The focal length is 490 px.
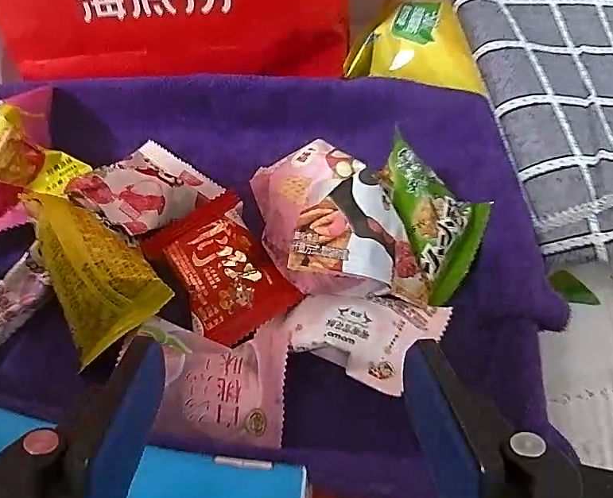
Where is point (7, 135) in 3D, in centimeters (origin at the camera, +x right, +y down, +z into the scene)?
(-15.9, -5.9, 22.0)

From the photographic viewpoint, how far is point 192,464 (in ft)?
0.47

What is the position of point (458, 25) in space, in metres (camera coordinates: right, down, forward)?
(0.100, -0.142, 0.282)

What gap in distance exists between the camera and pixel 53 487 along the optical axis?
66 millimetres

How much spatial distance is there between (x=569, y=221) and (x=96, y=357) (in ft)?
0.78

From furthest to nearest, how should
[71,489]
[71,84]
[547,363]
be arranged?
[71,84] > [547,363] > [71,489]

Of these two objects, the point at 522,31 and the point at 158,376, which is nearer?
the point at 158,376

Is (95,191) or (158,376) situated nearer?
(158,376)

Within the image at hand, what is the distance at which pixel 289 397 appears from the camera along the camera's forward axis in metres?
0.21

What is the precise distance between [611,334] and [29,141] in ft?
1.09

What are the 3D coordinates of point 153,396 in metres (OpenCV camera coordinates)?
(-0.035, 0.035, 0.107)

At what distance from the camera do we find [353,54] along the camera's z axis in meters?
0.29

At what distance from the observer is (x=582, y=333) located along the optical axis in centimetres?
22.5

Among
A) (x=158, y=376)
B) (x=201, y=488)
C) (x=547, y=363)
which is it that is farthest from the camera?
(x=547, y=363)

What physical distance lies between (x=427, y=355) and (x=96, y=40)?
0.27 metres

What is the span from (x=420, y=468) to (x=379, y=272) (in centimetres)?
7.6

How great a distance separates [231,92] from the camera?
278mm

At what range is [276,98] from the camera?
0.28 metres

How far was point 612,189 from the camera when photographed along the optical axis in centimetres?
22.7

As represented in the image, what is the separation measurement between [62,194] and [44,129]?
61mm

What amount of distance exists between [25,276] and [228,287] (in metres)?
0.11

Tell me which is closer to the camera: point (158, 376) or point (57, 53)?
point (158, 376)

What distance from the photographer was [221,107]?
284 mm
